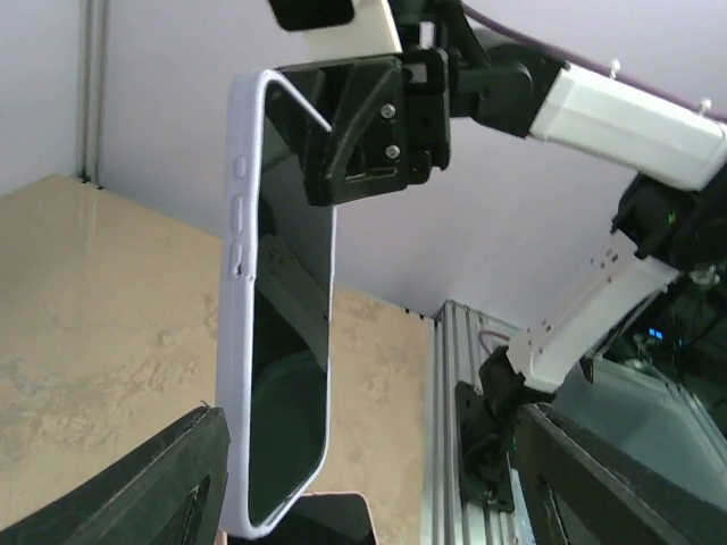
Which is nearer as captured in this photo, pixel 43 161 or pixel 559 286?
pixel 43 161

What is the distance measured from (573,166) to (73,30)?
0.814 m

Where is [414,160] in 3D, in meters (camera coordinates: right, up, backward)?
(0.027, 0.062, -0.243)

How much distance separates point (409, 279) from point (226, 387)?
2.442ft

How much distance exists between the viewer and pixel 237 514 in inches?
5.12

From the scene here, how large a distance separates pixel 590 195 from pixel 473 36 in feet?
1.816

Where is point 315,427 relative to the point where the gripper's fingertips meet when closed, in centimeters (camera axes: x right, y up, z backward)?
(-2.2, -3.0, -8.9)

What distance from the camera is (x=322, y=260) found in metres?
0.189

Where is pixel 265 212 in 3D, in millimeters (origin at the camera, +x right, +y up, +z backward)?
(-31, 19, -138)

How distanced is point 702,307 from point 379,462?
9.143 ft

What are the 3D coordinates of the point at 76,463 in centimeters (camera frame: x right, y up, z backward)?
(-27.0, -17.8, -41.1)

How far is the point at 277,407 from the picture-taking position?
14.9 cm

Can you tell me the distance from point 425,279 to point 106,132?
0.642 m

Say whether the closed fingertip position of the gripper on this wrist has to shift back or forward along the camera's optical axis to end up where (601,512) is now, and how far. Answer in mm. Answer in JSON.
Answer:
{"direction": "back", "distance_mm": 33}

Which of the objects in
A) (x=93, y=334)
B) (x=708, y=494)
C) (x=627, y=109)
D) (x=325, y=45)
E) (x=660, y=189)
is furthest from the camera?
(x=708, y=494)

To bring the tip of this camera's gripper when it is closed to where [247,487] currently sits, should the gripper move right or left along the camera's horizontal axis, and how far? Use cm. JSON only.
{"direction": "left", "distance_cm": 3.6}

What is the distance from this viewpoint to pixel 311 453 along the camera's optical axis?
18.0 cm

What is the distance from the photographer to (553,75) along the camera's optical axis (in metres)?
0.305

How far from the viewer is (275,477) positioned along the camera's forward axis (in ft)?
0.486

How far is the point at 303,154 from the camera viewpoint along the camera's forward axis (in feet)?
0.560

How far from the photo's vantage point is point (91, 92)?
737 mm

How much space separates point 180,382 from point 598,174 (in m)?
0.696

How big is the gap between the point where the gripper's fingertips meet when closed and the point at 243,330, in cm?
5.3

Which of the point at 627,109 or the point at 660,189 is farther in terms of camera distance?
the point at 660,189

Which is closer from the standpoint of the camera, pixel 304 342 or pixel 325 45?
pixel 304 342

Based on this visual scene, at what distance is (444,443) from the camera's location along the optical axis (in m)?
0.595

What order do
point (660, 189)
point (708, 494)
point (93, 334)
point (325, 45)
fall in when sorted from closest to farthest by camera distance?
point (325, 45), point (660, 189), point (93, 334), point (708, 494)
